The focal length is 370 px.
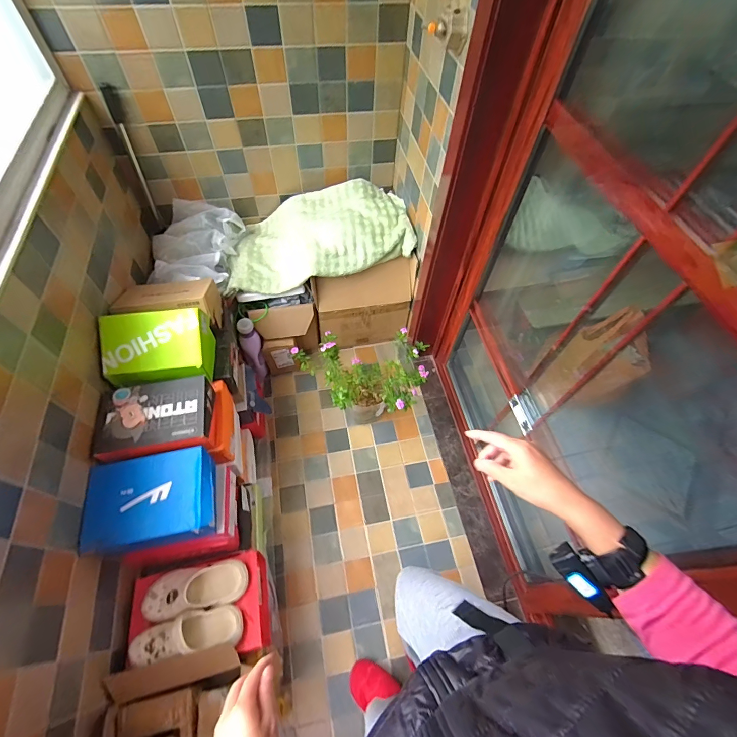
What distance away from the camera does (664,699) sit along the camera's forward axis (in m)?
0.195

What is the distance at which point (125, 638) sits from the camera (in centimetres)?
98.8

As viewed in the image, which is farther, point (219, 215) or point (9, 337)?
point (219, 215)

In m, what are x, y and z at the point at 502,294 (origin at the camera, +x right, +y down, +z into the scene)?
(0.563, -0.311, 1.567)

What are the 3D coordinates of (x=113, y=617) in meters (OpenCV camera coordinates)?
(-0.663, 0.646, 0.964)

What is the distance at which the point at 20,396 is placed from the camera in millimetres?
761

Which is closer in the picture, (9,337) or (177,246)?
(9,337)

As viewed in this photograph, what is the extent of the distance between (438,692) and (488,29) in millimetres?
1154

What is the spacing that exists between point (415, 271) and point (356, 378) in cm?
53.1

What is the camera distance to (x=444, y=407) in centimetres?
172.0

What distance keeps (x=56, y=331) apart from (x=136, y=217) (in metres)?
0.744

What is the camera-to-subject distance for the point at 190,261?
1.452m

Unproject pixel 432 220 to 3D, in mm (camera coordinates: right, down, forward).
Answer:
(219, -510, 1279)

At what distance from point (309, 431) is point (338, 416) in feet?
0.463

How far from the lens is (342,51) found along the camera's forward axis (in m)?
1.263

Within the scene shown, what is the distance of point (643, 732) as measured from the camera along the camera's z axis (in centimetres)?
19.2

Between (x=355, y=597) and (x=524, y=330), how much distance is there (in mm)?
1212

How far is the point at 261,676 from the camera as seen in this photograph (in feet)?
1.385

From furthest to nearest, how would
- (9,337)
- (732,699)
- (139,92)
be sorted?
(139,92), (9,337), (732,699)

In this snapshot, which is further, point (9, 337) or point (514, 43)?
point (514, 43)

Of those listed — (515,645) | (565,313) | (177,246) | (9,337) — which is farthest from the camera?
(565,313)

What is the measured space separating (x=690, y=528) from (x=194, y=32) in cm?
251.0

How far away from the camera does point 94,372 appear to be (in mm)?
1032
